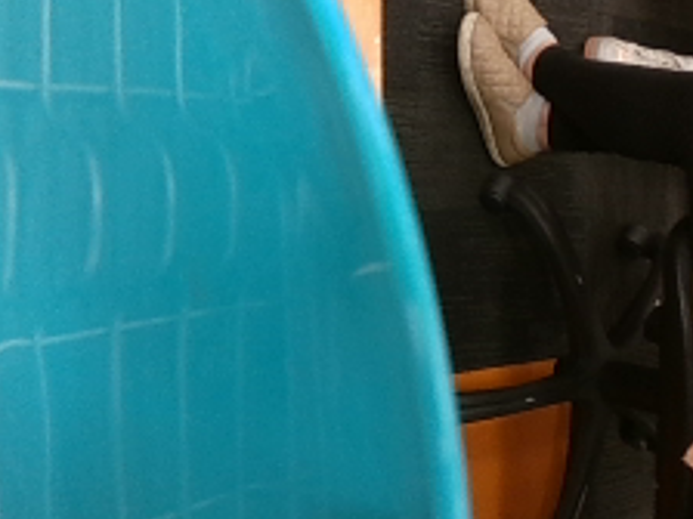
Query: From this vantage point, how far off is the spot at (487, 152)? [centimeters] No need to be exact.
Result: About 150 centimeters from the camera.
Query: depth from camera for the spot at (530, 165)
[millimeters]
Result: The spot at (530, 165) sits about 1546 millimeters away.
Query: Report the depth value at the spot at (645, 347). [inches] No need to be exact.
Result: Maybe 59 inches.
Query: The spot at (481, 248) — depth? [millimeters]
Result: 1502 millimeters from the camera.
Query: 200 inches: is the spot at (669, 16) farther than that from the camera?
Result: No.
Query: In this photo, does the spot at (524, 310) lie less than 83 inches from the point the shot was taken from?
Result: Yes.
